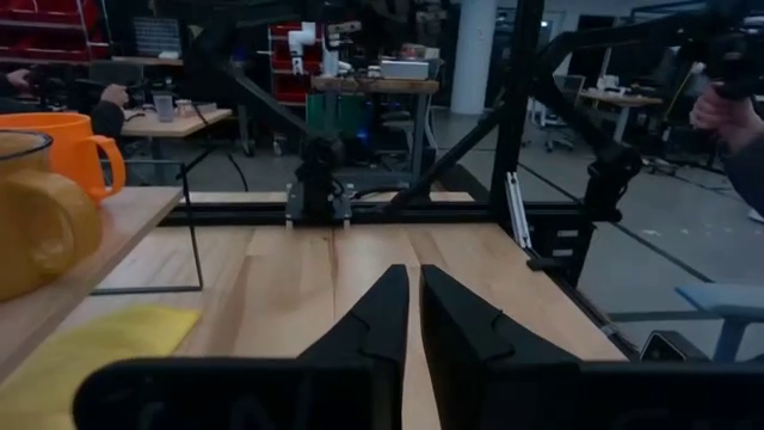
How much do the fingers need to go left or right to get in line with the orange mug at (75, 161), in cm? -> left: 30.1
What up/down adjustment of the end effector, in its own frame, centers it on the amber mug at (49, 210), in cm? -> down: 2.8
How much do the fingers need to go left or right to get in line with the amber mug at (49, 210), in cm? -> left: 24.0
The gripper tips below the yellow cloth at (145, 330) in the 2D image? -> no
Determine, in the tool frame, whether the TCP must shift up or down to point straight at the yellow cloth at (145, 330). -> down
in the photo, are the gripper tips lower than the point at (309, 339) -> no
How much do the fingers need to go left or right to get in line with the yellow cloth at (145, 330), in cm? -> left: 28.6
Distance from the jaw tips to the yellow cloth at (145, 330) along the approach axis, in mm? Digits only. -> 272
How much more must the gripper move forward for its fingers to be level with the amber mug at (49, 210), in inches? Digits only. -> 5.9
